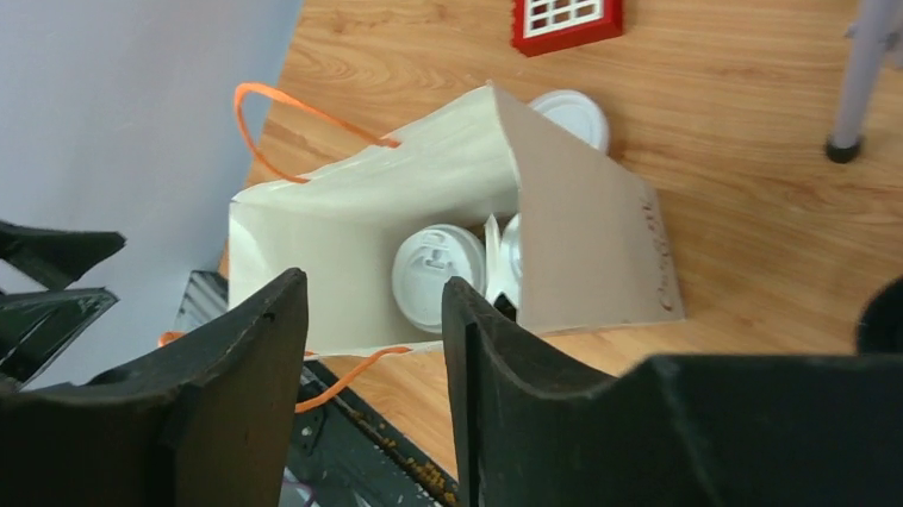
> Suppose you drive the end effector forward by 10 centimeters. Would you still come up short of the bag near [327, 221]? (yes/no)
yes
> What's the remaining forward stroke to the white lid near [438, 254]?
16.0 centimeters
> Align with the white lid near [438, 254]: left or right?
right
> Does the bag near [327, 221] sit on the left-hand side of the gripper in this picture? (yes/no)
yes
